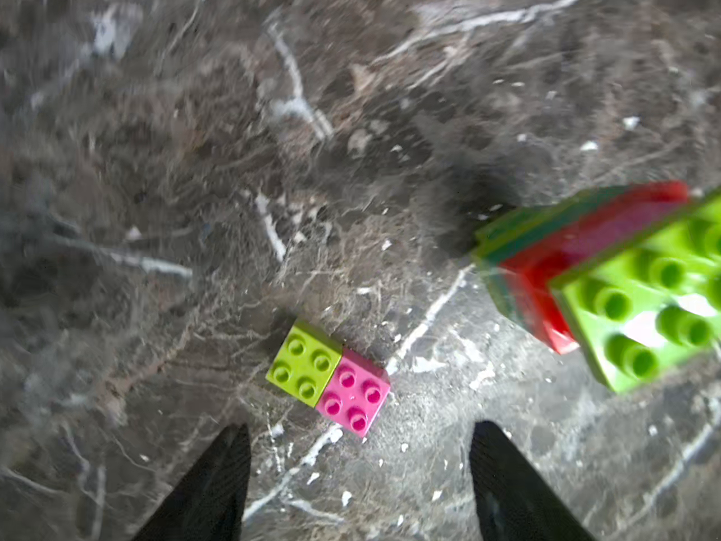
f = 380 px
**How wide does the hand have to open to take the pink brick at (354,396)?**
Probably around 3.0cm.

